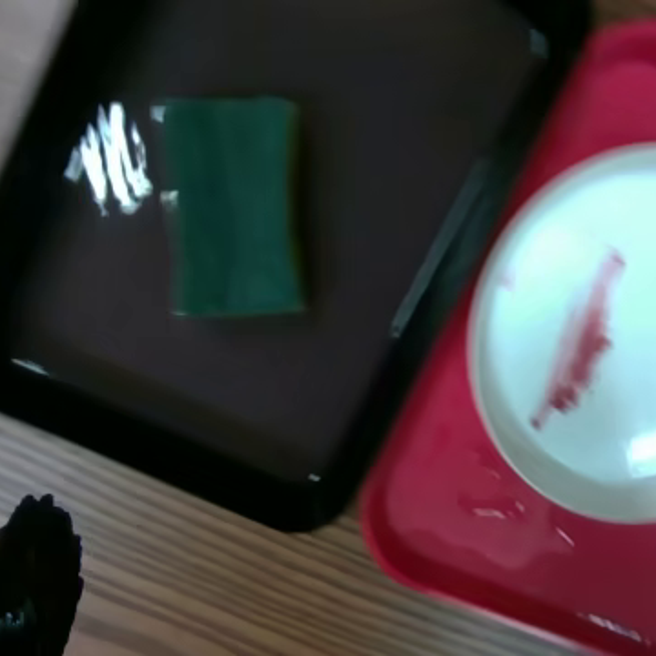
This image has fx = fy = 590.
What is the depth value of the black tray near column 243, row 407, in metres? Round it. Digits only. 0.29
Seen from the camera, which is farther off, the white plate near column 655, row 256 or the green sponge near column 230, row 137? white plate
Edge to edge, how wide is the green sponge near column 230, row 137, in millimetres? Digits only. 53
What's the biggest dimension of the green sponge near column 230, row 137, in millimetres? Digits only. 89
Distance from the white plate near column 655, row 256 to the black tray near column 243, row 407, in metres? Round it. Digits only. 0.22
